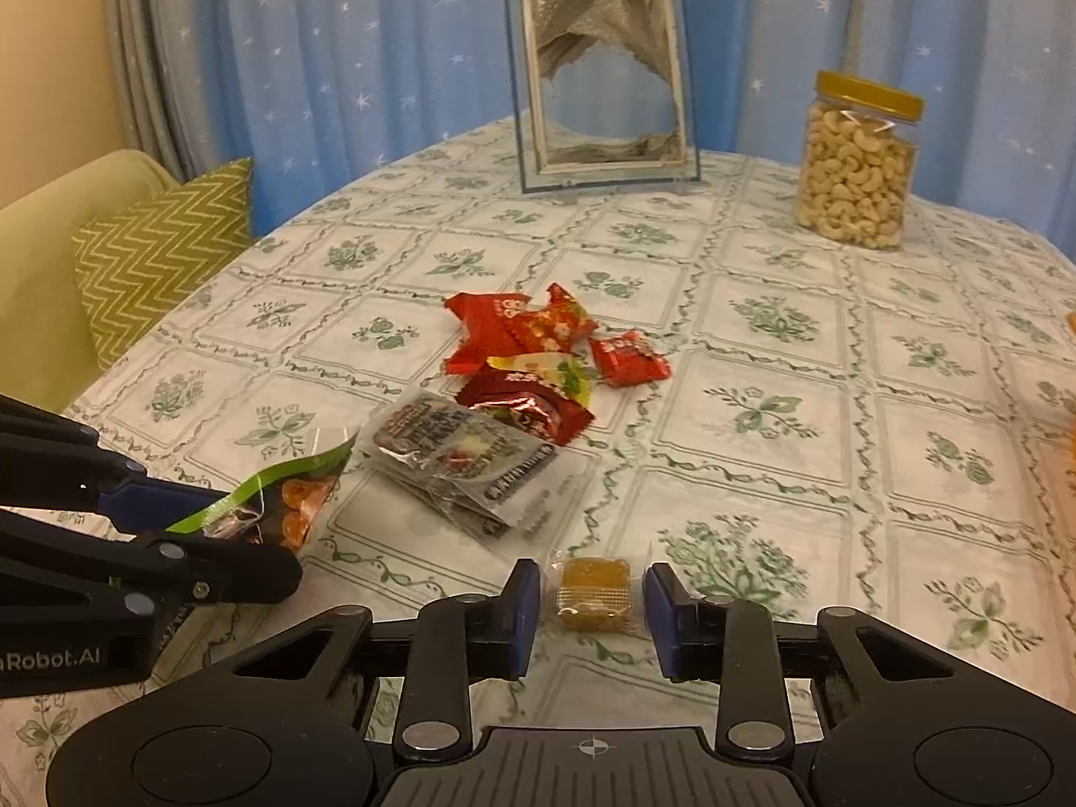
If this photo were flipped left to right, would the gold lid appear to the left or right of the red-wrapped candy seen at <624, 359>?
Left
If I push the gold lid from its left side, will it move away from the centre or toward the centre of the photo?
Away from the centre
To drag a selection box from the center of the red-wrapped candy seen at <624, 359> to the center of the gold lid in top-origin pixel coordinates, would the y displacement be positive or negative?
Negative
